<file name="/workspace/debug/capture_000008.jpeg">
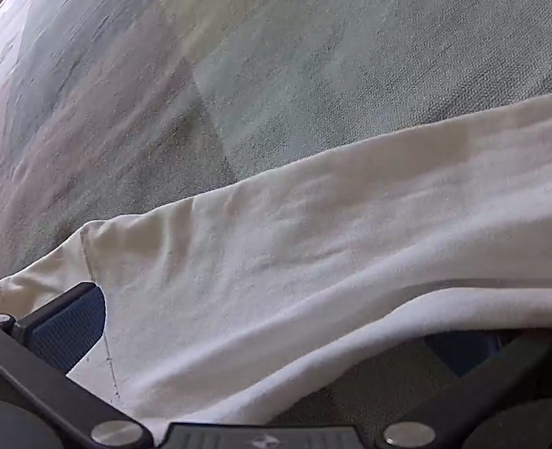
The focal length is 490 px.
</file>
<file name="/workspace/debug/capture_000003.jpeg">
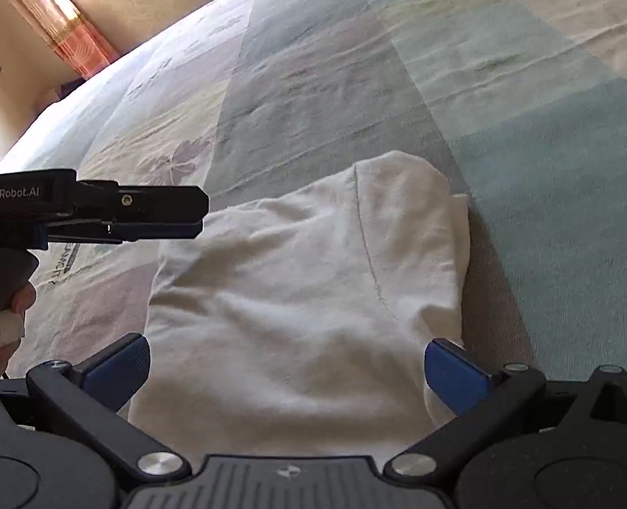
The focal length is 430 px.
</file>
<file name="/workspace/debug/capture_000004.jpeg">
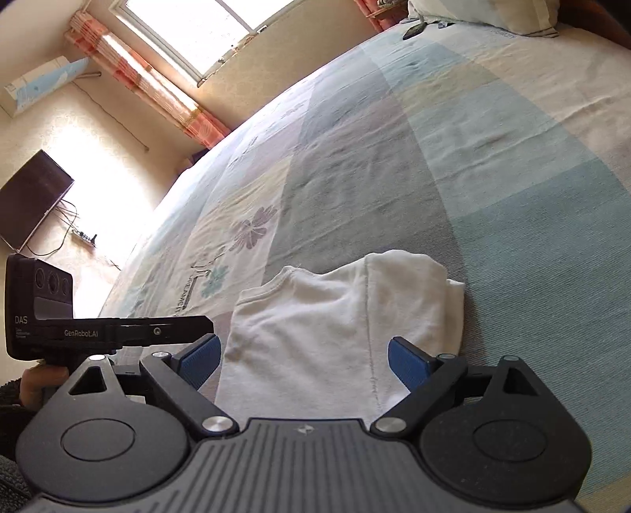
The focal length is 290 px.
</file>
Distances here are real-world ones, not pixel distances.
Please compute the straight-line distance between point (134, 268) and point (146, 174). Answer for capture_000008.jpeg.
62 mm.
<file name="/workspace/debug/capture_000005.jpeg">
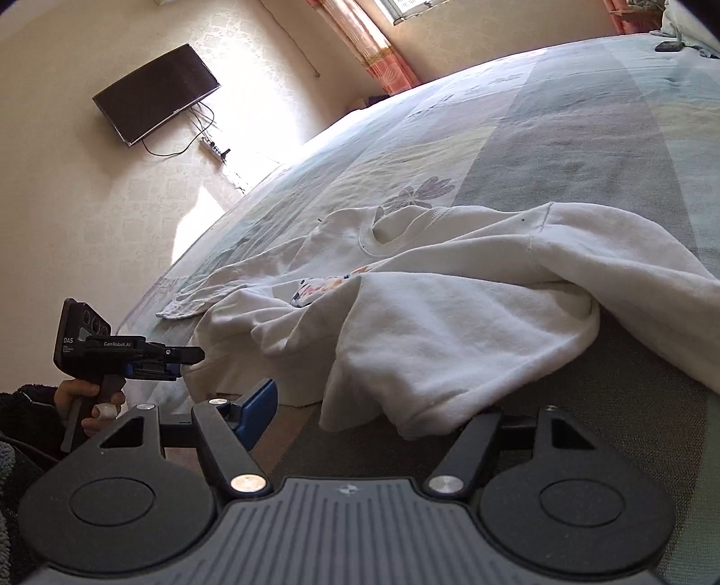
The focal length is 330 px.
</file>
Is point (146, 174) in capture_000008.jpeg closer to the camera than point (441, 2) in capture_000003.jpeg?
Yes.
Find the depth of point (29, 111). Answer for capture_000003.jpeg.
2248 mm.
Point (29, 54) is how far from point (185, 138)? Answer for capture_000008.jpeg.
437 mm.
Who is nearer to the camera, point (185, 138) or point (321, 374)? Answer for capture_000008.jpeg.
Point (321, 374).
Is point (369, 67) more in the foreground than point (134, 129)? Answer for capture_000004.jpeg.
Yes.
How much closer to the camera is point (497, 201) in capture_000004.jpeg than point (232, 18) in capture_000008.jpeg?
76 mm.
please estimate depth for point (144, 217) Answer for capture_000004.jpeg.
2186 mm.
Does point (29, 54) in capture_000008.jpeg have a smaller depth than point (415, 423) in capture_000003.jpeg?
No.
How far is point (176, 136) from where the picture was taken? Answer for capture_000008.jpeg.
272 mm.
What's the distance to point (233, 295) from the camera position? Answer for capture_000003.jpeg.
274 mm.
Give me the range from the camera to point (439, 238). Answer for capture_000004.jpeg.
237 mm.
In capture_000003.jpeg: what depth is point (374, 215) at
261 mm.
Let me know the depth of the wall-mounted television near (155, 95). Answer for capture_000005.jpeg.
1413 mm.
